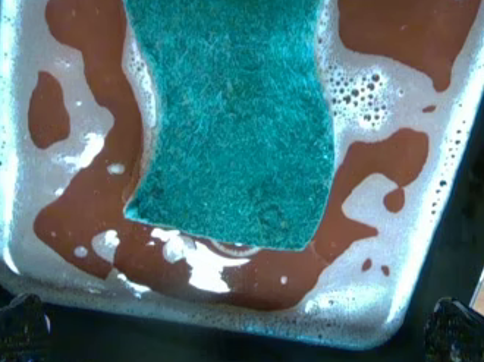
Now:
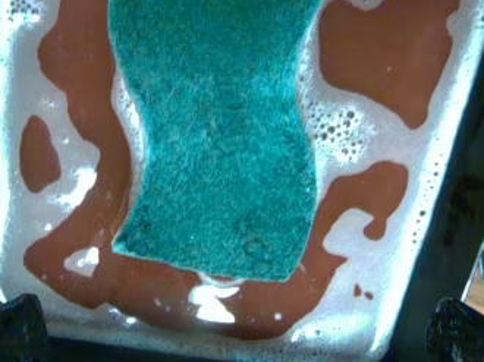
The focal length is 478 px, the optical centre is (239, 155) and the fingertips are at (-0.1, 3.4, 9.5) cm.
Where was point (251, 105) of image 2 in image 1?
[269, 66]
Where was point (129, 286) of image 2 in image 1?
[141, 254]
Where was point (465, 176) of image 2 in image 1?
out of view
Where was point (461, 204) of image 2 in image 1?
out of view
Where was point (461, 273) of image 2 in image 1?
[483, 244]
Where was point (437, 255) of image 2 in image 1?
[457, 227]
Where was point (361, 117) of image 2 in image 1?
[386, 81]
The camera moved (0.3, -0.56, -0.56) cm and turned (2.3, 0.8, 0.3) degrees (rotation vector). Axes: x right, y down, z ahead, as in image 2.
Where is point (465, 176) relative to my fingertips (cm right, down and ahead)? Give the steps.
Match in image 1: out of view, so can't triangulate
Estimated depth ≈ 18.2 cm
Right of the camera = (x - centre x) * depth / focal length = (465 - 239) * 18.2 / 478 = 8.6 cm
Down from the camera = (y - centre y) * depth / focal length = (176 - 155) * 18.2 / 478 = 0.8 cm
Offset = (right, down, depth) - fingertips = (8.6, 0.8, 18.2) - (-0.1, 3.4, 9.5) = (8.7, -2.6, 8.7) cm
Would closing now pinch that exact spot? no
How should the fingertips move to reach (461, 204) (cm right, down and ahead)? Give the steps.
Match in image 1: out of view, so can't triangulate
Estimated depth ≈ 18.2 cm
Right of the camera = (x - centre x) * depth / focal length = (461 - 239) * 18.2 / 478 = 8.5 cm
Down from the camera = (y - centre y) * depth / focal length = (204 - 155) * 18.2 / 478 = 1.9 cm
Offset = (right, down, depth) - fingertips = (8.5, 1.9, 18.2) - (-0.1, 3.4, 9.5) = (8.6, -1.5, 8.7) cm
Would closing now pinch that exact spot? no
